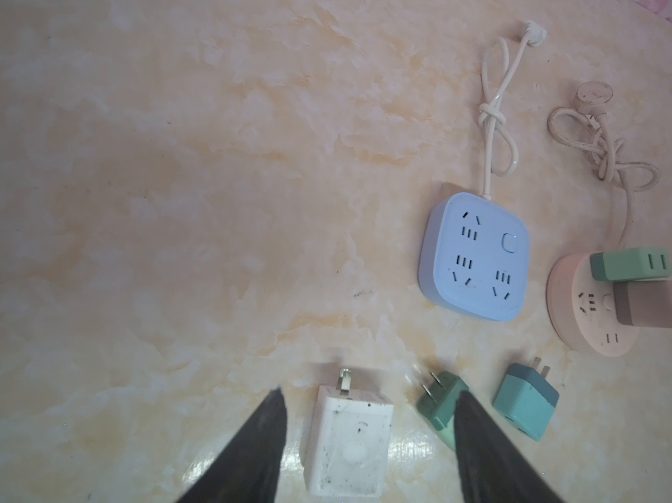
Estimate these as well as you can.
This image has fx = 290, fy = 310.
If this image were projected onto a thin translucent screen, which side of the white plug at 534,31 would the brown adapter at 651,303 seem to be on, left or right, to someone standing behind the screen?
Left.
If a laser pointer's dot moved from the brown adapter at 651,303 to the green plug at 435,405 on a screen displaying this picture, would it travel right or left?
Left.
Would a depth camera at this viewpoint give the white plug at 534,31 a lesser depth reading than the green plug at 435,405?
No.
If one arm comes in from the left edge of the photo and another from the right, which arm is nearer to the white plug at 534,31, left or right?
Right.
